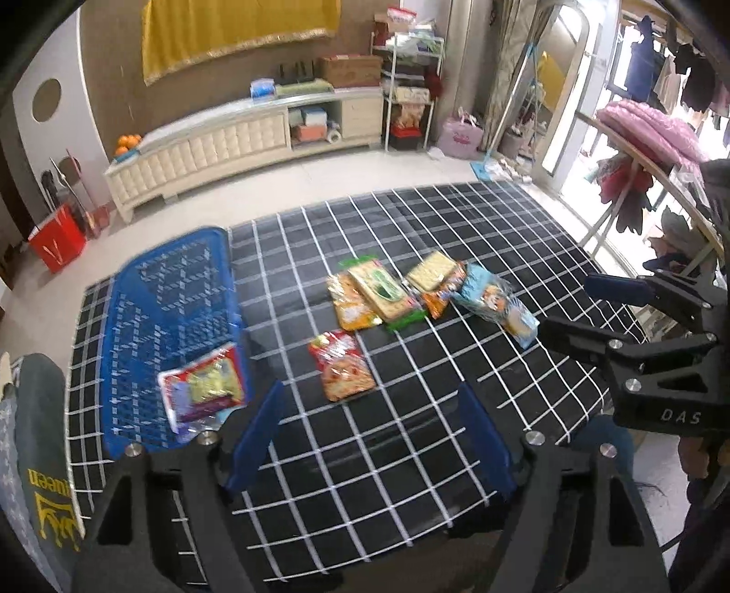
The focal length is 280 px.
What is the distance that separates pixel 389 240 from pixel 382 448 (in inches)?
12.15

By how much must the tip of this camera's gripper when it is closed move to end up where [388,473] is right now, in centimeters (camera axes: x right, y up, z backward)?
(2.0, -13.5, -11.6)

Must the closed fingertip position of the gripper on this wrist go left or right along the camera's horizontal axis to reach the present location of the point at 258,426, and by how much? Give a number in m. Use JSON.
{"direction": "left", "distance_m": 0.036}

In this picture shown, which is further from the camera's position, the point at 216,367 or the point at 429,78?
the point at 429,78

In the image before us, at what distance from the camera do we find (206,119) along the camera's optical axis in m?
0.957

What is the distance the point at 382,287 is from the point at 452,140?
1.535 meters

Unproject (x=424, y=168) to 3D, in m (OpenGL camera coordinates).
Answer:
(0.307, 0.759, -1.383)

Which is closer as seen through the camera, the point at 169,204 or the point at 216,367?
the point at 216,367

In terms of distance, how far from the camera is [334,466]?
0.249 m

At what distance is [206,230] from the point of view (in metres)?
0.271

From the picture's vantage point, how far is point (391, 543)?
0.657ft

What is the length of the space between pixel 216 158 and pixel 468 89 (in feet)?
5.006

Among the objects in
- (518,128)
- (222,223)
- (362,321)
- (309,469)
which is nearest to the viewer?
(309,469)

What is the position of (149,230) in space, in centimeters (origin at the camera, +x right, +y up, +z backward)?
(-109.4, 38.0, -103.9)

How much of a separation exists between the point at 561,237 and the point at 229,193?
1.374m

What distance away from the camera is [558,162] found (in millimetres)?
1305

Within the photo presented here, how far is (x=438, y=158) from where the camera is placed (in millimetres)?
1469

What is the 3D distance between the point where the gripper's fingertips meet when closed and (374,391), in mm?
180

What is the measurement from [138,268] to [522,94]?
2.178m

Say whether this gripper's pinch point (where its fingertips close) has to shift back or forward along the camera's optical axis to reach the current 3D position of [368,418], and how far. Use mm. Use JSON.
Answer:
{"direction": "forward", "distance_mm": 151}

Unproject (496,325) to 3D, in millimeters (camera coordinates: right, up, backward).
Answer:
(177, -27, -358)

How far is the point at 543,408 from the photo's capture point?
0.286 m

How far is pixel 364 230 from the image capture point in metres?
0.451

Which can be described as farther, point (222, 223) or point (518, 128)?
point (518, 128)

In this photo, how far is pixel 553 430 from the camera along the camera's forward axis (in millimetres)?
265

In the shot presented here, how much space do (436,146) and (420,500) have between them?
1.828m

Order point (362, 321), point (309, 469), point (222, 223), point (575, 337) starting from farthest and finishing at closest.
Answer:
point (222, 223)
point (362, 321)
point (309, 469)
point (575, 337)
